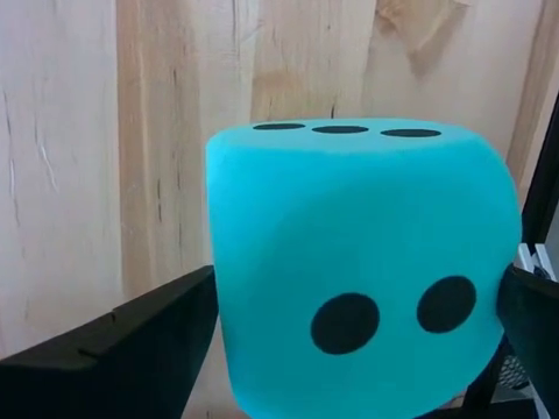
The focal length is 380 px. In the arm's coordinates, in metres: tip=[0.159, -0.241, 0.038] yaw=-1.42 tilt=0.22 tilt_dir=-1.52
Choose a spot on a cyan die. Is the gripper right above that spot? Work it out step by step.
Cyan die: at (366, 214)
Where the gripper would land: (359, 278)
Error right in the image ≈ -0.006 m
Error up in the image ≈ 0.028 m
Image right, in the arm's axes = (cos(yaw), sin(yaw)) = (cos(-1.42), sin(-1.42)) = (0.150, -0.989)
Image up, in the arm's axes = (-sin(yaw), cos(yaw)) = (0.989, 0.150)
Move = error right × image right + error up × image up = -0.006 × (0.150, -0.989) + 0.028 × (0.989, 0.150) = (0.027, 0.010) m
New position = tip + move = (0.159, -0.241) + (0.027, 0.010) = (0.186, -0.231) m
Distance to move = √(0.027² + 0.010²) = 0.029 m
Lined up (within 0.02 m)? 0.029 ≥ 0.02, so no
